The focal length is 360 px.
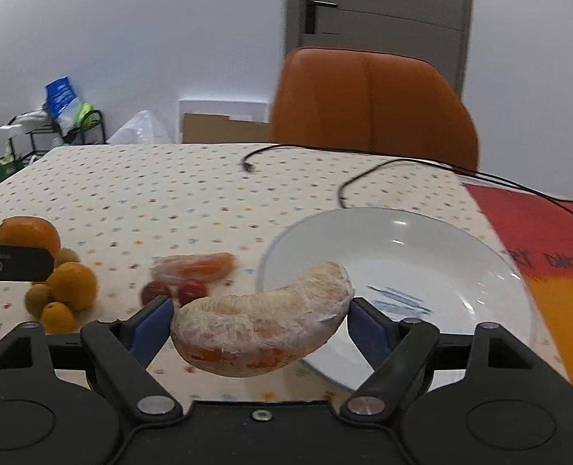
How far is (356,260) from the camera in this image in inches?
12.39

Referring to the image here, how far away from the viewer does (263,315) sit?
13.2cm

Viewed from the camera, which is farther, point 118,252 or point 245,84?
point 245,84

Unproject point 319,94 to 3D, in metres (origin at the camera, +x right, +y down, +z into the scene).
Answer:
(0.063, -0.256, 0.632)

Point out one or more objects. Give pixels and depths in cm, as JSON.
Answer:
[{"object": "white plate", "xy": [420, 255], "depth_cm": 31.3}]

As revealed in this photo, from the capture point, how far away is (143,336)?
0.344 ft

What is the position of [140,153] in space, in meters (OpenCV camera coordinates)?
(-0.234, -0.127, 0.533)

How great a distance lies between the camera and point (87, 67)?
160.5 centimetres

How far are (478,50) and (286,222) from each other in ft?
5.041

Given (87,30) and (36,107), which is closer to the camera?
(87,30)

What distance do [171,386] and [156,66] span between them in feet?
5.873

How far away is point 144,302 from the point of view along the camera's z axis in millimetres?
254

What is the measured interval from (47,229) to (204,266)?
0.434 ft

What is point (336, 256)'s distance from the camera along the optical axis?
310mm

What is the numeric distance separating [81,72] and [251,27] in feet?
3.267

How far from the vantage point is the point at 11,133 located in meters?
1.577

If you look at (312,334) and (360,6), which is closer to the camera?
(312,334)

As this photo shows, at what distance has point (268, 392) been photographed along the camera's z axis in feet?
0.683
